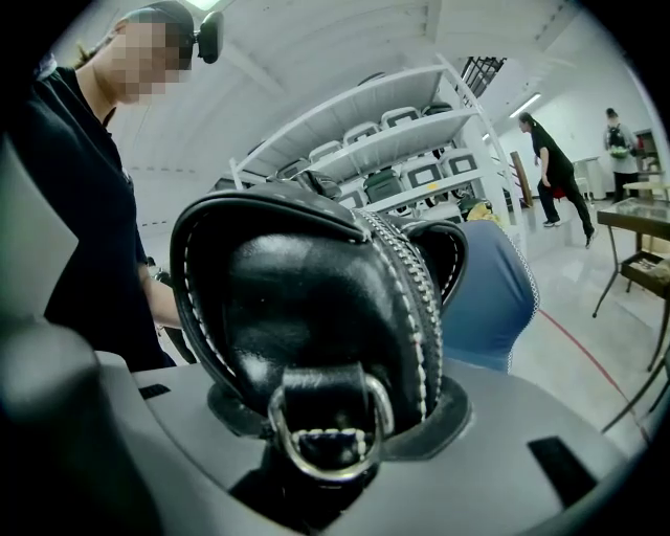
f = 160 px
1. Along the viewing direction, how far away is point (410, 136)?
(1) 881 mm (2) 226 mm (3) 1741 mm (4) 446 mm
(1) 881 mm
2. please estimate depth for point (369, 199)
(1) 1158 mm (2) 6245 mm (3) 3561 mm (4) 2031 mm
(1) 1158 mm
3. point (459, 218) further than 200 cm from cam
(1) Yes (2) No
(2) No
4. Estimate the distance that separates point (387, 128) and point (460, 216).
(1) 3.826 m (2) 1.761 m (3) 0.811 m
(3) 0.811 m
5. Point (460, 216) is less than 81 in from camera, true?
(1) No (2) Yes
(2) Yes
